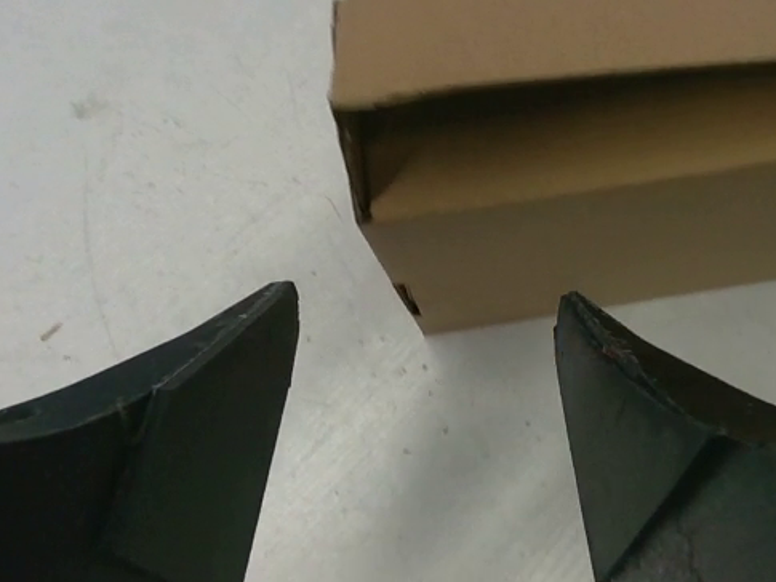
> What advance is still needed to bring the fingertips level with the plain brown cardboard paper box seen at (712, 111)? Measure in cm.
3.4cm
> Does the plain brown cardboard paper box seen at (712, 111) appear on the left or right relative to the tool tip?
right
